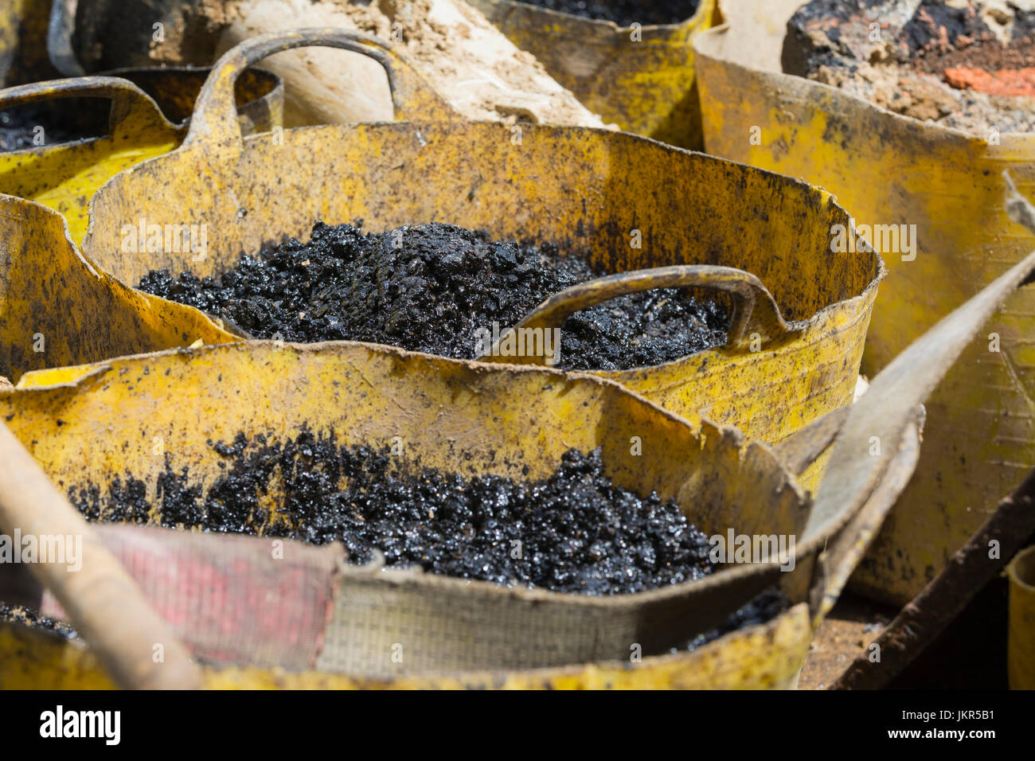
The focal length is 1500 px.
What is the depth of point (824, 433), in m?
0.651
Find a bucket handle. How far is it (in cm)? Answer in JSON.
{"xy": [725, 279], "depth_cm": 72.7}
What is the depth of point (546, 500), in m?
0.718
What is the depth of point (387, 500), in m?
0.731
